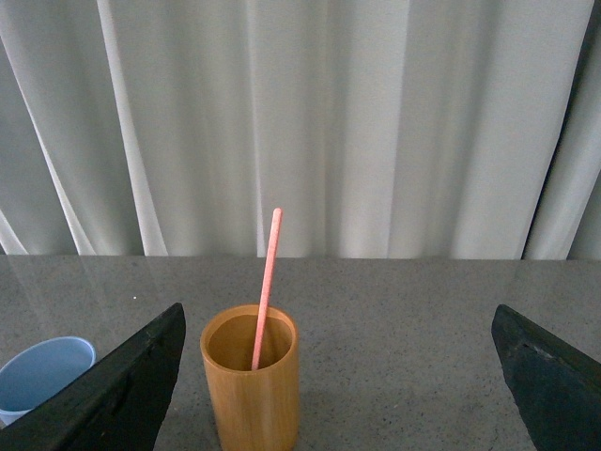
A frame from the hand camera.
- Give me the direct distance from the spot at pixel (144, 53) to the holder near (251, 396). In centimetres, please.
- 43.6 cm
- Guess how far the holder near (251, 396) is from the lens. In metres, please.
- 0.289 m
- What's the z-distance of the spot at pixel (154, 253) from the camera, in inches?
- 25.9 in
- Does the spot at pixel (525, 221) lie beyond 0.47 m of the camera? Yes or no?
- yes
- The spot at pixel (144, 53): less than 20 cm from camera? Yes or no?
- no
